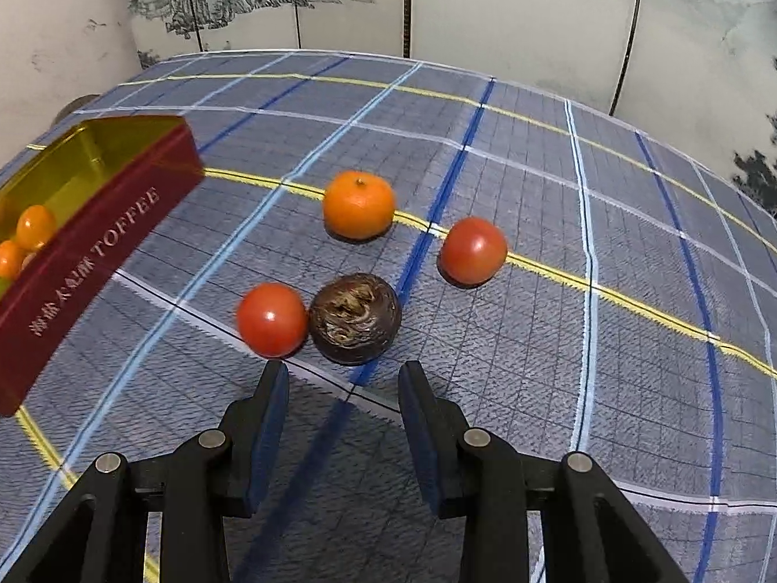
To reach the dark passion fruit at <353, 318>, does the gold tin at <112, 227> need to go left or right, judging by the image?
right
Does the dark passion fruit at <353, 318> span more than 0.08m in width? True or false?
false
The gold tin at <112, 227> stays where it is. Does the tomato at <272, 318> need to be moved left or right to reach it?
left
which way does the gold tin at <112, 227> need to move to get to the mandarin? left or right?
right
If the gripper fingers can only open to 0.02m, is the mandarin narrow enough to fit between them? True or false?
false
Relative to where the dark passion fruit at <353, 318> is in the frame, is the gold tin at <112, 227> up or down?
up
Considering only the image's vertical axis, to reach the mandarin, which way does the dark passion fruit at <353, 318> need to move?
up
